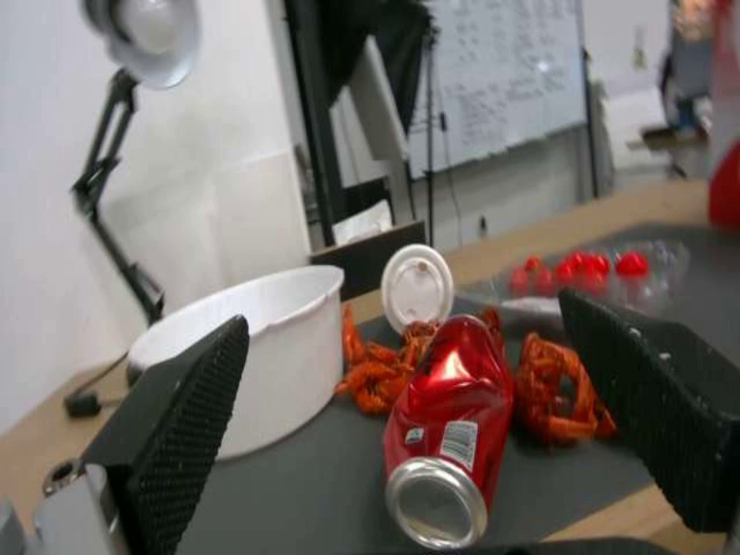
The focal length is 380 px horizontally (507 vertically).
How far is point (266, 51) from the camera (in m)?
0.71
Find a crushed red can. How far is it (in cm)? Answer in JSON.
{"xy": [451, 418], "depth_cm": 23.0}
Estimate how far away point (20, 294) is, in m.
0.67
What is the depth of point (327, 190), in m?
0.93
